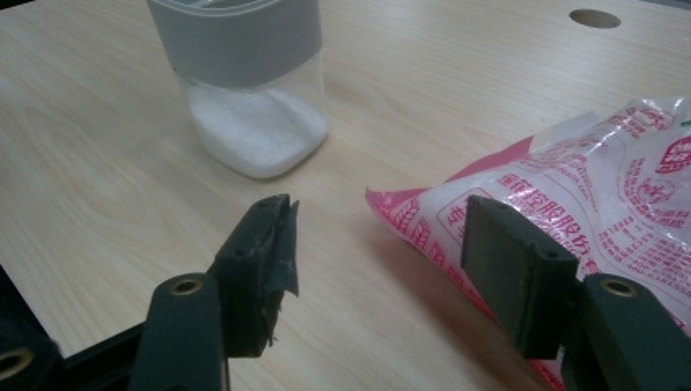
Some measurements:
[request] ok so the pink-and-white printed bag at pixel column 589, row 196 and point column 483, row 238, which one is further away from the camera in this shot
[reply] pink-and-white printed bag at pixel column 589, row 196
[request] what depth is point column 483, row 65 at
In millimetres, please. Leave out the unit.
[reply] 320
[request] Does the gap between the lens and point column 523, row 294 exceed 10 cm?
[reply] no
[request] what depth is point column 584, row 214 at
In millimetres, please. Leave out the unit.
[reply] 142
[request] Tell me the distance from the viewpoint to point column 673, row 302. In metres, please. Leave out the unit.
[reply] 0.120
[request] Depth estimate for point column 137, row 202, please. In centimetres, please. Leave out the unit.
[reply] 22.3
